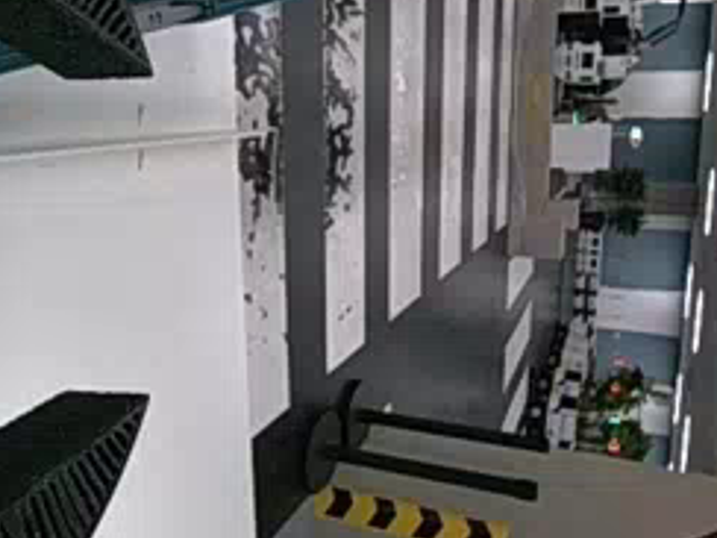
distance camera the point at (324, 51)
about 2.4 m
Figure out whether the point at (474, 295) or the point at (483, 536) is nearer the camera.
the point at (483, 536)
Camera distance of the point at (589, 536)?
about 2.4 m
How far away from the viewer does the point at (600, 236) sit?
about 14.5 m
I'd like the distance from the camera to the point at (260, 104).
about 2.0 m
